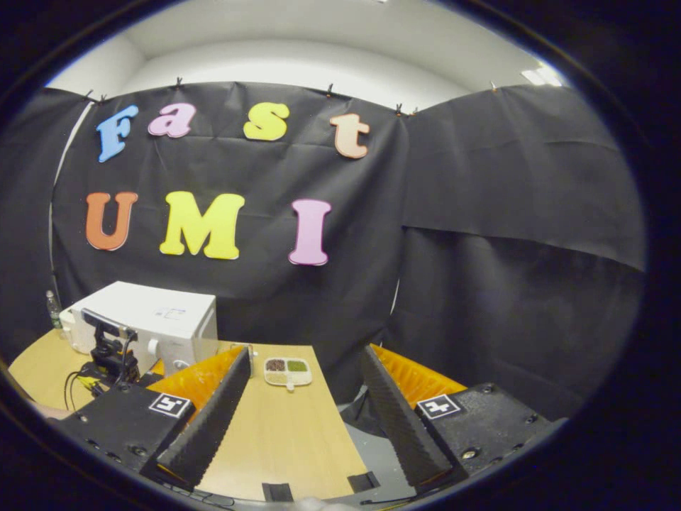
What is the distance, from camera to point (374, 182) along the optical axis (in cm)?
98.5

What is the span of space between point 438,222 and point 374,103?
0.787 m

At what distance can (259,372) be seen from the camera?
2.039 feet

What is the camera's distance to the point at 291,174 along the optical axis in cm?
88.4

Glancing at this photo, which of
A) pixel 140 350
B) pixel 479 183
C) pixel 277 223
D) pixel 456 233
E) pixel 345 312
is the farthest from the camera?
pixel 345 312

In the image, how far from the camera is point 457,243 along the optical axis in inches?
30.06

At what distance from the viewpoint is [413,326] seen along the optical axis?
0.935 m

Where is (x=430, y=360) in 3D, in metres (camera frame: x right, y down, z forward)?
(0.402, 0.486, 0.804)

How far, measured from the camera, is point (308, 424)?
0.423 meters

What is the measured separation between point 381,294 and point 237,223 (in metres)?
0.744

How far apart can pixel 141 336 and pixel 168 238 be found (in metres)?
0.574

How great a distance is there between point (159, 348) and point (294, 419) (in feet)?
1.328

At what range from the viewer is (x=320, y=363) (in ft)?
3.345

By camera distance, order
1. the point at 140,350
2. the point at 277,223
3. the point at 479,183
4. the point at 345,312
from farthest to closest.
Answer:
the point at 345,312 → the point at 277,223 → the point at 479,183 → the point at 140,350

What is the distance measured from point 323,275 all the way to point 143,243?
0.831m

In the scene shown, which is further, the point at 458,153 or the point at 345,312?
the point at 345,312

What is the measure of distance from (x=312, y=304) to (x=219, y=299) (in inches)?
16.16

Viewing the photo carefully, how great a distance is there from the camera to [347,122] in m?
0.907

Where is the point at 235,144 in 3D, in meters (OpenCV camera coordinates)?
(-0.427, -0.551, 0.784)

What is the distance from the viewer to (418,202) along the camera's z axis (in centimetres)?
94.1

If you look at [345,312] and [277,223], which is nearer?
[277,223]

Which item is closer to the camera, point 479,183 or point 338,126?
point 479,183

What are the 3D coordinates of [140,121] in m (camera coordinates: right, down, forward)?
(-0.880, -0.751, 0.540)
